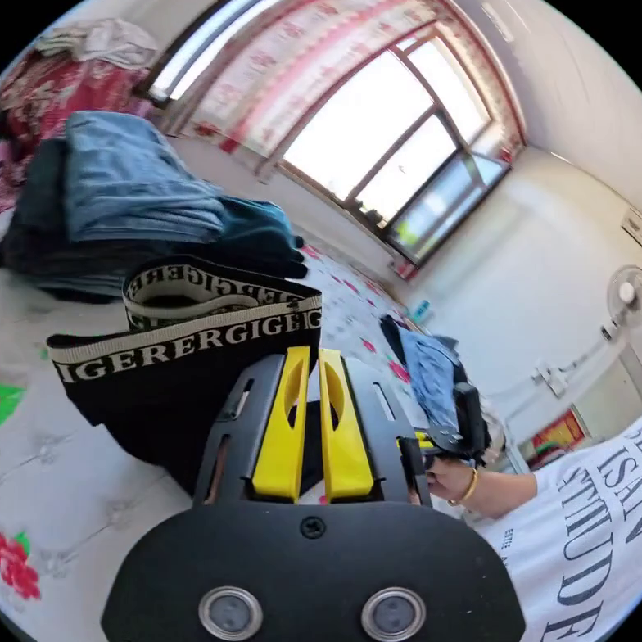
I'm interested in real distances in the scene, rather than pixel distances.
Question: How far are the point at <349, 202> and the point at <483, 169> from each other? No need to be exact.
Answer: around 170 centimetres

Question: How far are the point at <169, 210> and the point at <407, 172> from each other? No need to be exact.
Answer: around 275 centimetres

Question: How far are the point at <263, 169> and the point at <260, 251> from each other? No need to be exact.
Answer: around 133 centimetres

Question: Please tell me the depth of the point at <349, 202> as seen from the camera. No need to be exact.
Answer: around 232 centimetres

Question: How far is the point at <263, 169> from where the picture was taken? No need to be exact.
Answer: around 151 centimetres

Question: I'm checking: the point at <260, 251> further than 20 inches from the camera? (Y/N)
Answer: Y

